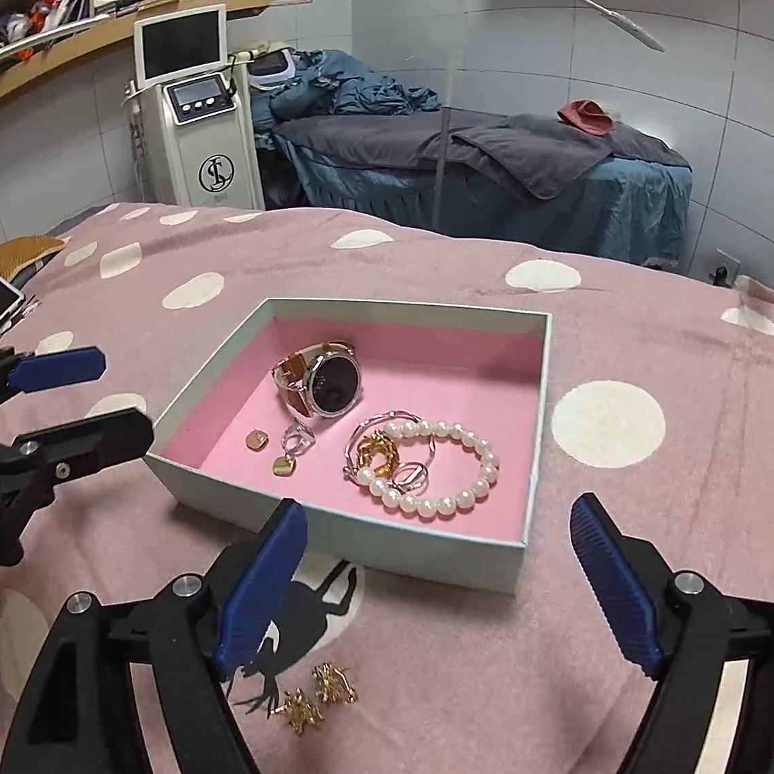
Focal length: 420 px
**For a close-range photo scan at the same distance, which of the tan-strapped watch or the pink-lined box at column 465, row 364 would take fewer shots to cover completely?**
the tan-strapped watch

**Which is less likely to get stuck when fed through a small hole, the tan-strapped watch or the pink-lined box at column 465, row 364?**
the tan-strapped watch

